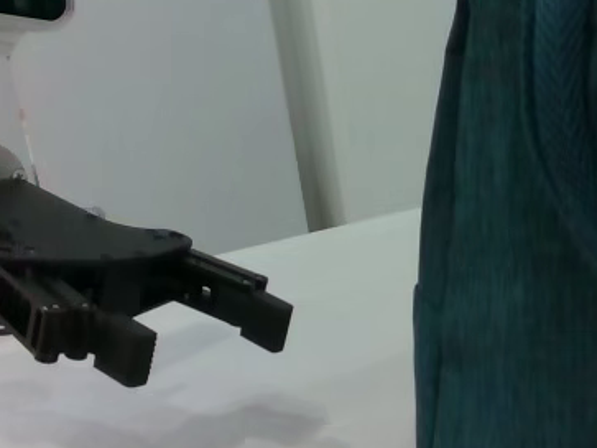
The actual distance between point column 115, row 68 and point column 107, row 150 is close to 11 centimetres.
Along the camera's viewing axis, point column 168, row 58 is 128 centimetres out.
Seen from the camera, point column 275, row 402 lies at a depth of 51 centimetres.
The camera sees point column 115, row 68 at a depth of 129 centimetres.
The estimated depth of point column 239, row 211 from the camera is 134 centimetres.
